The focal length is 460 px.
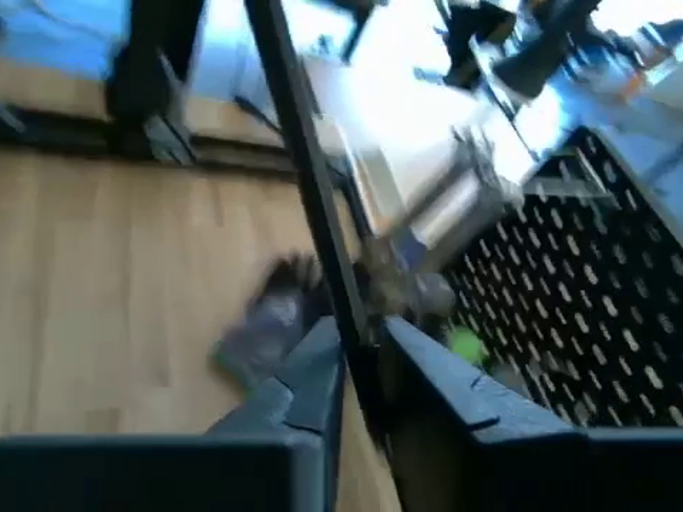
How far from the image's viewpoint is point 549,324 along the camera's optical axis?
0.361 m

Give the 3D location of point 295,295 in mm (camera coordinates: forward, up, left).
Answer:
(620, -53, 63)

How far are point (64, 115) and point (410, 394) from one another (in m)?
0.728

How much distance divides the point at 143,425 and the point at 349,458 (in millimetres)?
243

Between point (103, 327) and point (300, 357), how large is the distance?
51.2 centimetres

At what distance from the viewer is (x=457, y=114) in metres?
1.285

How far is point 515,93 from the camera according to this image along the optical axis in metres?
1.883

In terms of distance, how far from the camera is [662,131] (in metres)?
3.812

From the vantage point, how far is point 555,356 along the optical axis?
35.4 centimetres

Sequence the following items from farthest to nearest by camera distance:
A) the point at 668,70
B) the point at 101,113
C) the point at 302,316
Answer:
the point at 668,70, the point at 101,113, the point at 302,316

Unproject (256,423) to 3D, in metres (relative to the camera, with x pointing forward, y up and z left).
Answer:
(0.060, -0.022, 0.011)

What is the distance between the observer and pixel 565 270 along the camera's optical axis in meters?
0.351

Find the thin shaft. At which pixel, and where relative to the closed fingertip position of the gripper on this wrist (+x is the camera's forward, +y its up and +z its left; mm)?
[350, 330], offset (-14, 4, 4)

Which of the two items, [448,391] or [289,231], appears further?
[289,231]

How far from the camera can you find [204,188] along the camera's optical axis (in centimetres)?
69.1

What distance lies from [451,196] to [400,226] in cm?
5.4

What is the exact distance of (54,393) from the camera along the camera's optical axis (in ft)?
1.498

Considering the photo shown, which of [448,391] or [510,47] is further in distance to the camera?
[510,47]
